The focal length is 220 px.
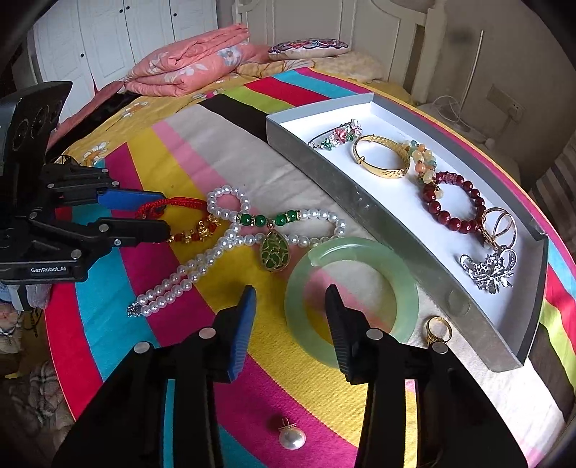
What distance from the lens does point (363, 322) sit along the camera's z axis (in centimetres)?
8.4

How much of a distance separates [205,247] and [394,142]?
21.1cm

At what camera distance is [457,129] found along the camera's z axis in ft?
1.909

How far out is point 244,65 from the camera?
2.762 ft

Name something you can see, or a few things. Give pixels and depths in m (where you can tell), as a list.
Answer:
- loose pearl earring (292,437)
- green pendant (275,251): 0.139 m
- pale green jade bangle (351,292)
- grey tray (398,248): 0.133 m
- gold ring (436,329)

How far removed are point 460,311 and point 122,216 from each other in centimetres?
28.4

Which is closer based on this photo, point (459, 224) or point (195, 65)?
point (459, 224)

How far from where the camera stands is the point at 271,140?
0.200 metres

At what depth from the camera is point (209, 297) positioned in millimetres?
131

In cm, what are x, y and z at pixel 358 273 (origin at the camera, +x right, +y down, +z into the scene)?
(4.5, 2.3, 13.9)

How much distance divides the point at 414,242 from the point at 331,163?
78 mm

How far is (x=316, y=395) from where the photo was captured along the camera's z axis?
9.9 cm

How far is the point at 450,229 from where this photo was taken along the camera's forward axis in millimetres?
155

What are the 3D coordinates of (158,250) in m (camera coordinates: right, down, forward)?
(-0.101, 0.009, 0.150)

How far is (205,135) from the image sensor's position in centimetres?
23.4

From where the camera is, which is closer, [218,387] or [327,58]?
[218,387]

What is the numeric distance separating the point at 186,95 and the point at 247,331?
1071 mm

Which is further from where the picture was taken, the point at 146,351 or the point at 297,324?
the point at 297,324
